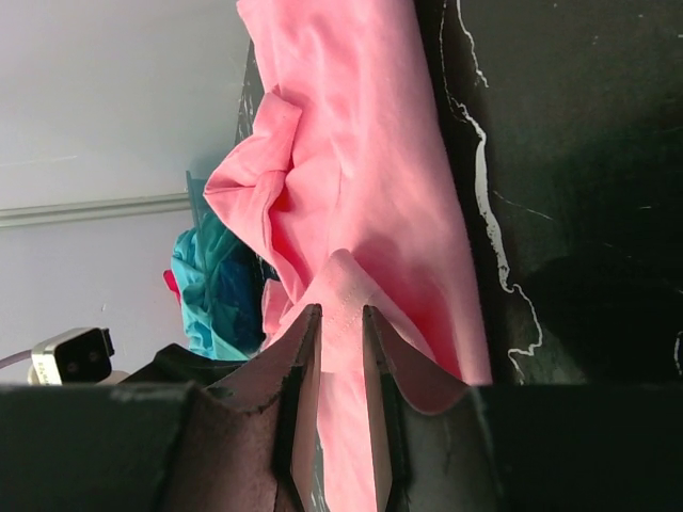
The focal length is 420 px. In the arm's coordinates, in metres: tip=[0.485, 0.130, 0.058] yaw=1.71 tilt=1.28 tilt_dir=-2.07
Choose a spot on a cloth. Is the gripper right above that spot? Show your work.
Cloth: pixel (337, 191)
Spot straight below the gripper: (361, 311)
Offset right in the image ≈ -0.069 m
Offset up in the image ≈ 0.036 m
Image right, in the arm's axes = (cos(yaw), sin(yaw)) = (cos(1.71), sin(1.71)) = (-0.139, 0.990)
Image up, in the arm's axes = (-sin(yaw), cos(yaw)) = (-0.990, -0.139)
Move = offset right × image right + offset up × image up = -0.069 × (-0.139, 0.990) + 0.036 × (-0.990, -0.139) = (-0.026, -0.073) m
New position = tip + move = (0.485, 0.130) + (-0.026, -0.073) = (0.459, 0.057) m
Length of the move = √((-0.026)² + (-0.073)²) = 0.077 m
Lined up (within 0.02 m)? 0.077 ≥ 0.02, so no
